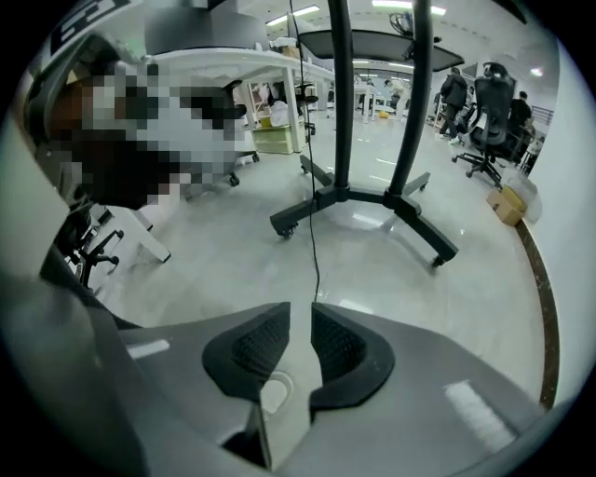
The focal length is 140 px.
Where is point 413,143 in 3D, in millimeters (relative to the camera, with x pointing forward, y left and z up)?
(281, -307, 253)

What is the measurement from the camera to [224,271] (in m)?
0.425

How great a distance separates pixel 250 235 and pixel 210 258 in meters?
0.173

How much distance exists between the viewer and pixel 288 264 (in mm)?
432

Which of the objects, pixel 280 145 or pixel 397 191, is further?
pixel 280 145

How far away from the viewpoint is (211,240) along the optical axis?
1.697ft

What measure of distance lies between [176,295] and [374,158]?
141.1 centimetres

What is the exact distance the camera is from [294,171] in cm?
83.7

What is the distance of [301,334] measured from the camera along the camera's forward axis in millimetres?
302

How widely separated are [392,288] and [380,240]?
172 mm

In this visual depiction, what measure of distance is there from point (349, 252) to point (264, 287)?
286mm

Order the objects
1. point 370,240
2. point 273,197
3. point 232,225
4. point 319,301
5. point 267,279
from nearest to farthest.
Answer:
point 319,301, point 267,279, point 370,240, point 232,225, point 273,197

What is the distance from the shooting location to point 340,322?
7.1 cm

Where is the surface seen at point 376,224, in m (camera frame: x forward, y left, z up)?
(0.507, -0.291, 0.046)

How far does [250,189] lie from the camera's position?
74.3cm

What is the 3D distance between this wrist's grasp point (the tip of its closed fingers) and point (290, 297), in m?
0.285

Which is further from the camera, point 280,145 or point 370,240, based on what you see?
point 280,145

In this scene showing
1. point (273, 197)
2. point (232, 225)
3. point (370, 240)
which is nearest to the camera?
point (370, 240)

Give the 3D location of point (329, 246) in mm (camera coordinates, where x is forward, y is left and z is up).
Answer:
(462, -91, -35)

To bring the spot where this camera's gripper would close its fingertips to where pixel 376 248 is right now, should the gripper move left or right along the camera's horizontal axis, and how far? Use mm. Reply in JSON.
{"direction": "right", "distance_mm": 259}

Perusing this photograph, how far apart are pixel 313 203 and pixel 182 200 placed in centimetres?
93.2

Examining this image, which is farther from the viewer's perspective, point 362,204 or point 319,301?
point 362,204

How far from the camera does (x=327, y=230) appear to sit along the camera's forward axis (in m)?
0.507

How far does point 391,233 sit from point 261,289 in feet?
1.609

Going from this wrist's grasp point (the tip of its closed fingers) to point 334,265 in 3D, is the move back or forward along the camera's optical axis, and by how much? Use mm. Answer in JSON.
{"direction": "forward", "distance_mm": 309}

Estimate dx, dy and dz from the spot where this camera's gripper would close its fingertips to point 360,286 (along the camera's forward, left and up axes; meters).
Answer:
(0.259, -0.173, -0.090)

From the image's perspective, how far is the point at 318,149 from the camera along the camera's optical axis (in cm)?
109.8
